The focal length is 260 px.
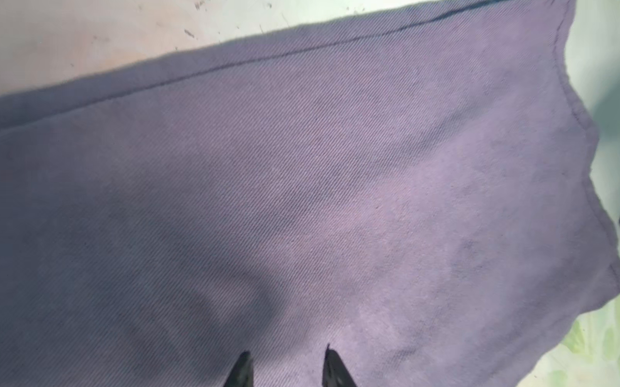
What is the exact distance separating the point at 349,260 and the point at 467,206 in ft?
0.29

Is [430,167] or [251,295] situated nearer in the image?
[251,295]

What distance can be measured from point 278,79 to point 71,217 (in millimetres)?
105

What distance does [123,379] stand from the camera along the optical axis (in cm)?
9.6

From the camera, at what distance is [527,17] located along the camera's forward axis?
206mm

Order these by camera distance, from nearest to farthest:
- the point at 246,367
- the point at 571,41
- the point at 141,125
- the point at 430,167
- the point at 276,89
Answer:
the point at 246,367
the point at 141,125
the point at 276,89
the point at 430,167
the point at 571,41

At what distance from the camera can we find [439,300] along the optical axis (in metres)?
0.16

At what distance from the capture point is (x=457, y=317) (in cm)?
16.1

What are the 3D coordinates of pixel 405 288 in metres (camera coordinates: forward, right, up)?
(0.147, 0.052, -0.050)

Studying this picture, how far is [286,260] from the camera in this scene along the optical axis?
124 millimetres

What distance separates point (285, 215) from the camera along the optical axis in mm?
126

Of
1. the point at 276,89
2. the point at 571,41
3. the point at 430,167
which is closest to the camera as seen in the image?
the point at 276,89

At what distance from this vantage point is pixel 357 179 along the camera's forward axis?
0.14m

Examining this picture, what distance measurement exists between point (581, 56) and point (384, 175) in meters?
0.21

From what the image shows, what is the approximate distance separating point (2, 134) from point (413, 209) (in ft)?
0.61

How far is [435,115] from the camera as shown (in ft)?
0.54

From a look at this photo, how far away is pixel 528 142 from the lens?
196 mm

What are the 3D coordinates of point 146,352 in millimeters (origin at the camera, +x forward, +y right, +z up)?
(100, -67, -61)

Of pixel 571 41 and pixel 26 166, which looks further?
pixel 571 41

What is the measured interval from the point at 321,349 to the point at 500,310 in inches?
5.00

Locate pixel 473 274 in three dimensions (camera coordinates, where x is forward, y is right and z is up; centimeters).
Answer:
(16.8, 10.0, -4.7)

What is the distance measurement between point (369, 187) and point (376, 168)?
1.1 centimetres

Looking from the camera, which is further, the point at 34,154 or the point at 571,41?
the point at 571,41
